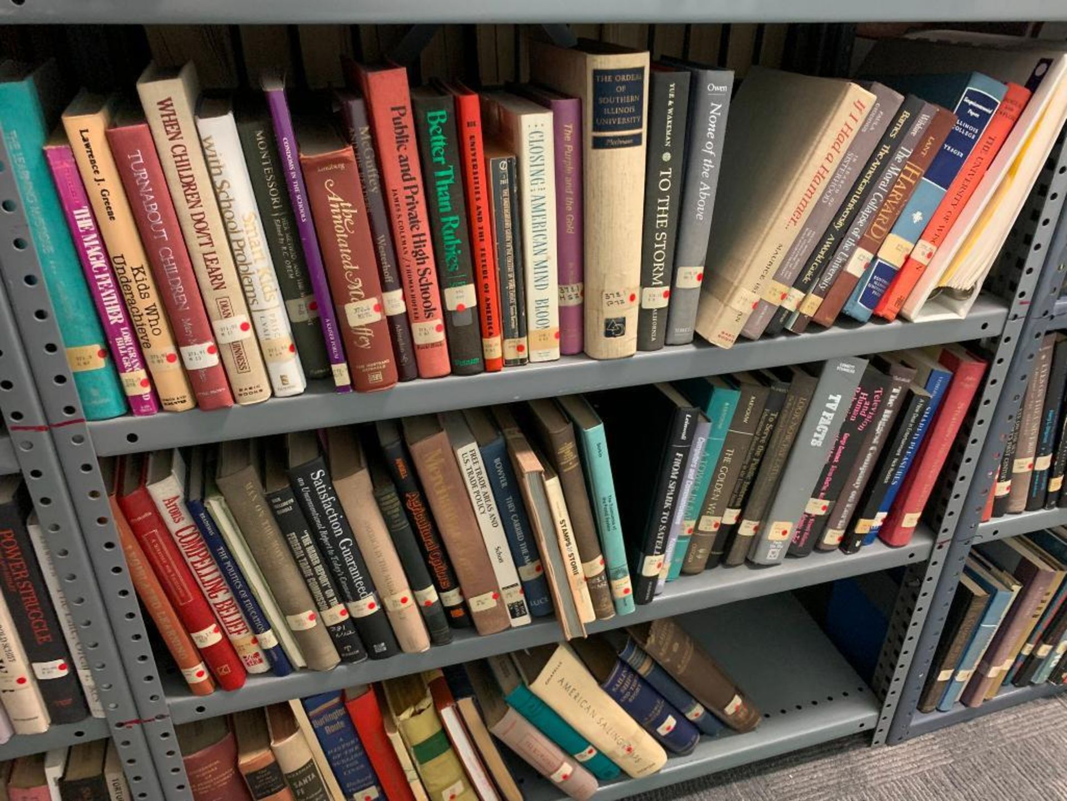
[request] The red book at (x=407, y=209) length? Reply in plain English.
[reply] At its longest, the red book at (x=407, y=209) measures roughly 9.0 inches.
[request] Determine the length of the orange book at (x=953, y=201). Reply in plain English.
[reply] Measured end to end, the orange book at (x=953, y=201) is approximately 8.9 inches.
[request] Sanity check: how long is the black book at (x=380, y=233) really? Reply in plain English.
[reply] The object referred to as the black book at (x=380, y=233) is roughly 8.5 inches long.
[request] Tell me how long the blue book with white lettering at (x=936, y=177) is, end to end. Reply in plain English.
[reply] Lengthwise, the blue book with white lettering at (x=936, y=177) comes in at around 8.9 inches.
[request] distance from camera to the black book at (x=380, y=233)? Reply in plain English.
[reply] The range from the camera to the black book at (x=380, y=233) is 30.2 inches.
